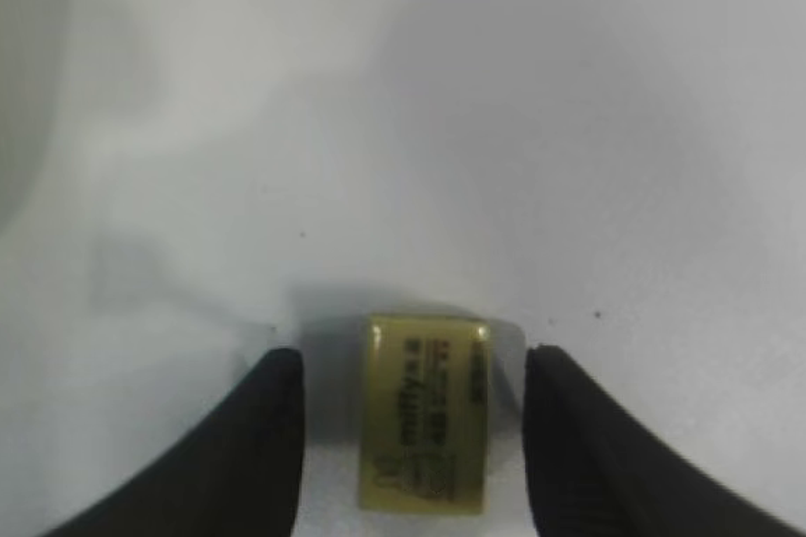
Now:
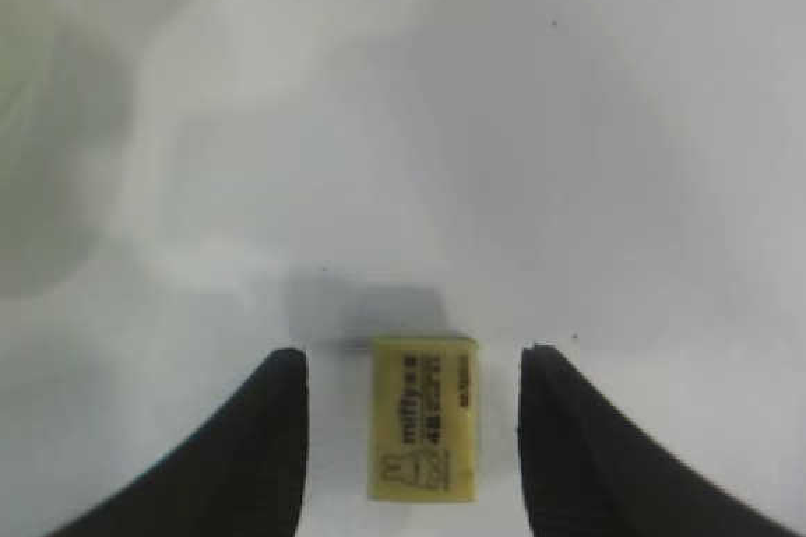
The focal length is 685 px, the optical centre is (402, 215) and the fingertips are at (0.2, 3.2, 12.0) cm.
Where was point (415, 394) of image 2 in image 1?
[417, 385]
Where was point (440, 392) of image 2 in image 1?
[447, 384]
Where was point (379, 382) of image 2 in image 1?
[375, 370]
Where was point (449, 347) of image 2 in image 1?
[459, 330]
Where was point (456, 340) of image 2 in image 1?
[467, 321]
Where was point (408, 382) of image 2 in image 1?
[409, 371]
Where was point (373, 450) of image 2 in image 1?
[366, 451]
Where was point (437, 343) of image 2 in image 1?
[445, 324]
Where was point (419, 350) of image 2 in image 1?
[424, 333]
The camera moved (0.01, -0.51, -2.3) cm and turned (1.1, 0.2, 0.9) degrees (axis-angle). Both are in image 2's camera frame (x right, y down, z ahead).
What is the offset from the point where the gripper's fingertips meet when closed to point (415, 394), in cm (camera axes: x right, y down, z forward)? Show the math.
In image 1: (417, 385)
Lens distortion: small
With the camera's turn undone = (417, 385) rotated by (-1.1, -0.2, -0.9) degrees = (417, 399)
Disparity in y = 399 − 394 = 5 px, too small to triangulate
Depth ≈ 13.8 cm
Right of the camera = (x − centre x) × depth ÷ focal length = (415 − 402) × 13.8 ÷ 685 = 0.3 cm
Down from the camera = (y − centre y) × depth ÷ focal length = (394 − 215) × 13.8 ÷ 685 = 3.6 cm
From the fingertips = (right, down, depth) − fingertips = (0.3, 3.6, 13.8) − (0.2, 3.2, 12.0) = (0.1, 0.4, 1.8) cm
Between the fingers? maybe
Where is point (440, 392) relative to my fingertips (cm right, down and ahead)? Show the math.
In image 1: (447, 384)
Lens distortion: small
With the camera's turn undone = (447, 384) rotated by (-1.1, -0.2, -0.9) degrees = (448, 397)
Disparity in x = 448 − 440 = 8 px, too small to triangulate
Depth ≈ 13.7 cm
Right of the camera = (x − centre x) × depth ÷ focal length = (440 − 402) × 13.7 ÷ 685 = 0.8 cm
Down from the camera = (y − centre y) × depth ÷ focal length = (392 − 215) × 13.7 ÷ 685 = 3.5 cm
From the fingertips = (right, down, depth) − fingertips = (0.8, 3.5, 13.7) − (0.2, 3.2, 12.0) = (0.6, 0.3, 1.7) cm
Between the fingers? maybe
